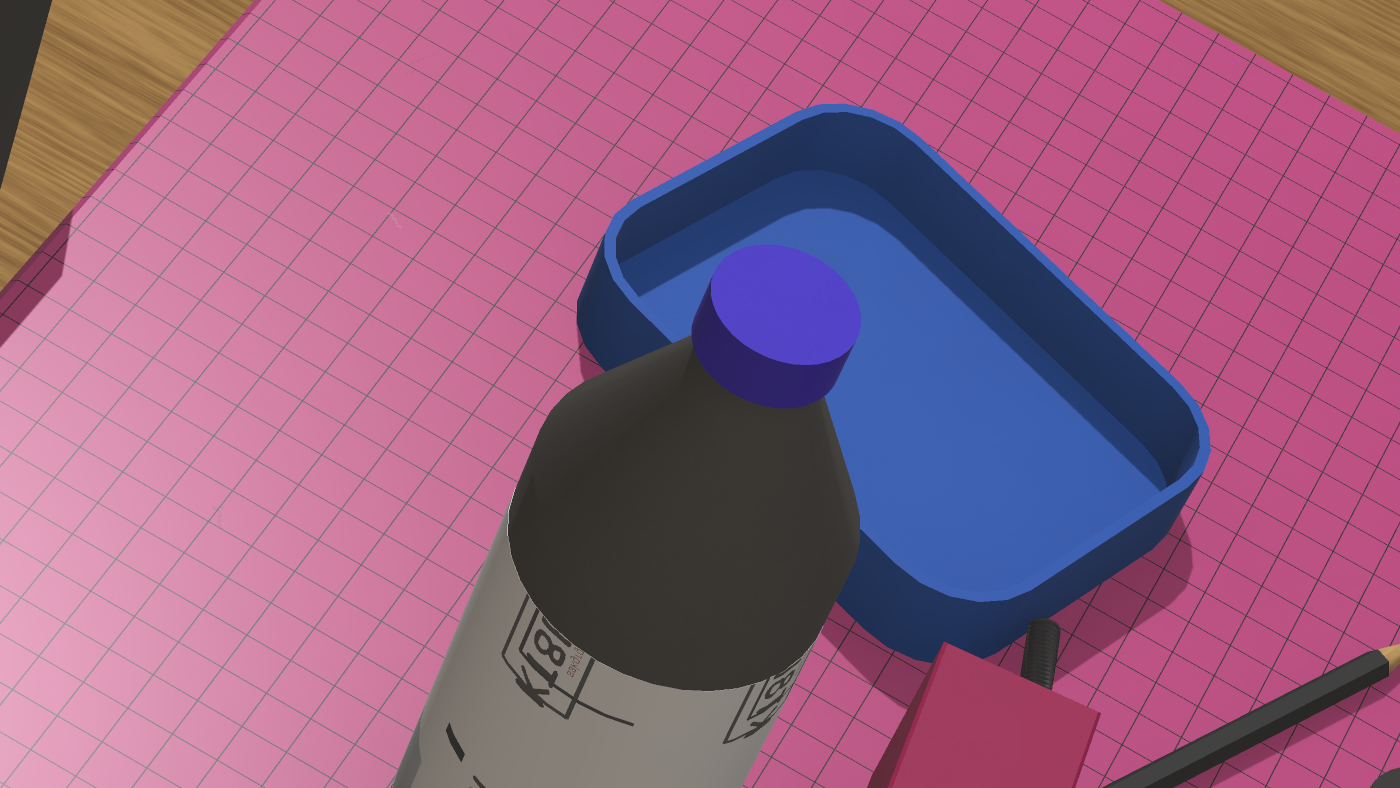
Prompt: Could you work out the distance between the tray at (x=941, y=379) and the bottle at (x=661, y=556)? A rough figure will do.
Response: ~265 mm.

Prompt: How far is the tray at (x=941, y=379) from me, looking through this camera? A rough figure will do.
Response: ~1199 mm.

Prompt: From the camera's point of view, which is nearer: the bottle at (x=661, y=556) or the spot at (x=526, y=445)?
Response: The bottle at (x=661, y=556).

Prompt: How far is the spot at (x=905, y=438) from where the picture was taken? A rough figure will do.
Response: ~1183 mm.

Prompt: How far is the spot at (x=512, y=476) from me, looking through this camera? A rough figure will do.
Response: ~1143 mm.

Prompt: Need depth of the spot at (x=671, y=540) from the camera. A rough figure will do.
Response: ~943 mm.

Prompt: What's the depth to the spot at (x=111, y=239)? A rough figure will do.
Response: ~1154 mm.

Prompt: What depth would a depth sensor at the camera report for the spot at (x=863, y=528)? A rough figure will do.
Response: ~1130 mm.

